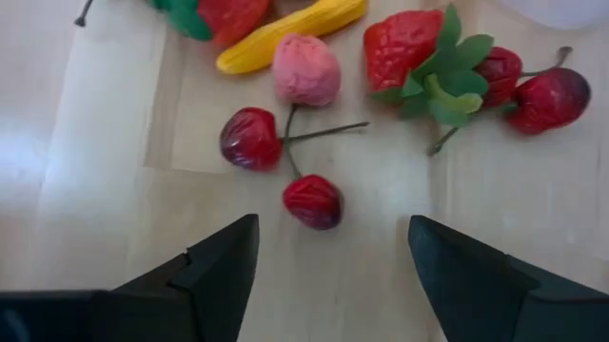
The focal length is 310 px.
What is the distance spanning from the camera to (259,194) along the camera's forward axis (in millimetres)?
123

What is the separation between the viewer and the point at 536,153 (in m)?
0.116

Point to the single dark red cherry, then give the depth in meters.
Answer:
(312,201), 0.107 meters

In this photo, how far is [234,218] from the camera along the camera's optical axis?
123mm

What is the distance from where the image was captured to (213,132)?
0.128 meters

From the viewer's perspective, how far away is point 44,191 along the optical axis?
132mm

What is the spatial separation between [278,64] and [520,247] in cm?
11.2

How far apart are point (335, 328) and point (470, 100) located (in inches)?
3.61

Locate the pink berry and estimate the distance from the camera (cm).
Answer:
(304, 70), 10.9 cm

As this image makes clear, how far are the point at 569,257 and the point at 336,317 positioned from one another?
0.088 meters

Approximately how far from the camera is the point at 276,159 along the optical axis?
0.379 ft

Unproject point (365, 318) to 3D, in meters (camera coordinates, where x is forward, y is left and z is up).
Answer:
(0.114, -0.022, -0.054)

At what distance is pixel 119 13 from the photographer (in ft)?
0.459

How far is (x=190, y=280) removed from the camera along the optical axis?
2.40 inches

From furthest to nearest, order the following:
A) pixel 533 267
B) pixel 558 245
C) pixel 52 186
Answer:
1. pixel 52 186
2. pixel 558 245
3. pixel 533 267

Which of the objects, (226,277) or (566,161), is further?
(566,161)

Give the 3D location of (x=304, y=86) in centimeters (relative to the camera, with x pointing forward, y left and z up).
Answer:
(11.2, 0.1, 3.2)

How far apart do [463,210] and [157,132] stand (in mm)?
128

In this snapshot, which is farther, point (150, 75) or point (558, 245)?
point (150, 75)
